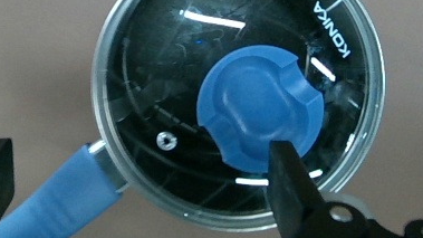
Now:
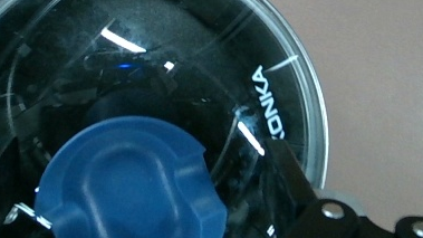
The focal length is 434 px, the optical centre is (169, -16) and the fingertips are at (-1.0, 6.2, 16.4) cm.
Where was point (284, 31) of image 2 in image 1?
out of view
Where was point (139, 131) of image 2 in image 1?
[251, 56]
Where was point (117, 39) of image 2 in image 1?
[198, 17]
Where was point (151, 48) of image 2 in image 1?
[225, 16]
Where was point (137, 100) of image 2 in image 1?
[234, 47]
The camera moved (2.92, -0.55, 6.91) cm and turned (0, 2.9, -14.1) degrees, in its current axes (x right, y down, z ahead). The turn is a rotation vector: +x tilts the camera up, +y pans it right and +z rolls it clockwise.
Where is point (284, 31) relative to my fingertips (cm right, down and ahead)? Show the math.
Same point in image 1: out of view, so can't triangulate
Estimated depth ≈ 18.4 cm
Right of the camera = (x − centre x) × depth / focal length = (284 − 169) × 18.4 / 434 = 4.9 cm
Down from the camera = (y − centre y) × depth / focal length = (31 − (-16)) × 18.4 / 434 = 2.0 cm
Offset = (right, down, depth) − fingertips = (4.9, 2.0, 18.4) − (-1.0, 6.2, 16.4) = (5.9, -4.2, 2.0) cm
Between the fingers? no
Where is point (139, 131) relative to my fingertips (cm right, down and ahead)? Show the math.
Same point in image 1: (251, 56)
Lens distortion: small
With the camera's turn undone = (251, 56) rotated by (0, -2.9, 14.1) degrees = (209, 70)
Shift in x = 209 − 139 = 70 px
Pixels from centre = 209 − 169 = 40 px
Depth = (focal length × move right − pixels from centre × move ahead) / shift = (434 × 2.92 − 40 × 6.91) / 70 = (1267.28 − 276.4) / 70 = 990.88 / 70 = 14.2 cm
Right of the camera = (x − centre x) × depth / focal length = (139 − 169) × 14.2 / 434 = -1.0 cm
Down from the camera = (y − centre y) × depth / focal length = (131 − (-16)) × 14.2 / 434 = 4.8 cm
Offset = (right, down, depth) − fingertips = (-1.0, 4.8, 14.2) − (-1.0, 6.2, 16.4) = (0.0, -1.4, -2.2) cm
Between the fingers? maybe
